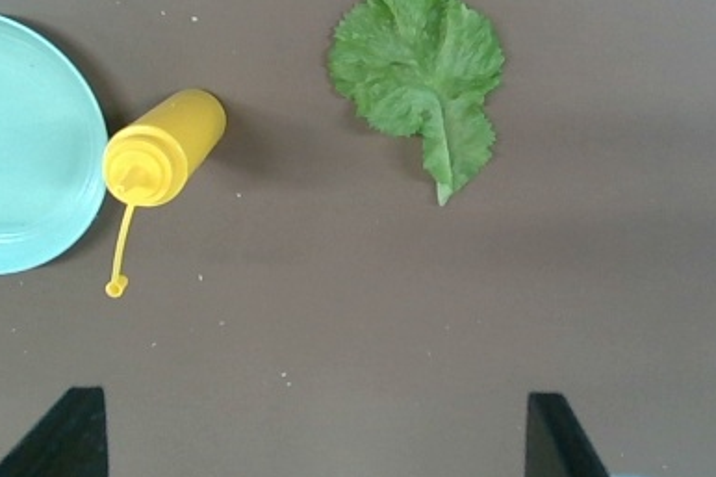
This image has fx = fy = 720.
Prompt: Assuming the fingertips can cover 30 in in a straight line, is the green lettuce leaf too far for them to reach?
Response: no

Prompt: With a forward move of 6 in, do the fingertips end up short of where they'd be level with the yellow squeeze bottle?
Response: yes

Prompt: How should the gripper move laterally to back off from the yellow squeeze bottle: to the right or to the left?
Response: right

